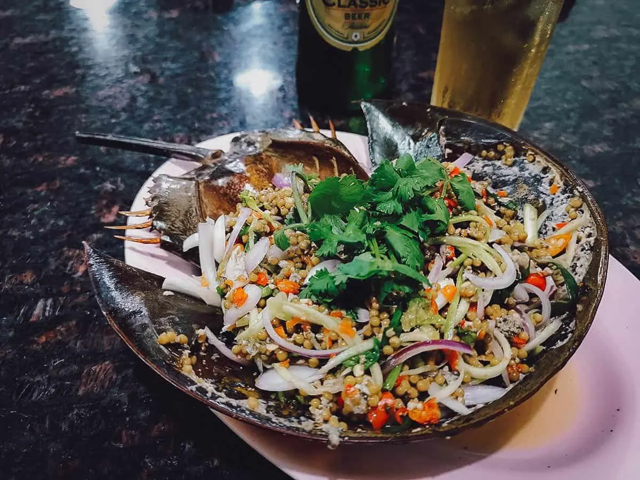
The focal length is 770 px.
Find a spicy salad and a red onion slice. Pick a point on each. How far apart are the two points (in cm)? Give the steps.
Spicy salad: pixel (382, 291), depth ≈ 33.7 cm
Red onion slice: pixel (424, 348), depth ≈ 32.9 cm
Gap across the image ≈ 2.9 cm
Depth gap = 33.7 − 32.9 = 0.8 cm
Total distance = √(gap across the image² + depth gap²) = √(2.9² + 0.8²) = 3.0 cm
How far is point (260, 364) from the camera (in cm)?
34.4
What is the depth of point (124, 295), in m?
0.348
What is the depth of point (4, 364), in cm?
38.9
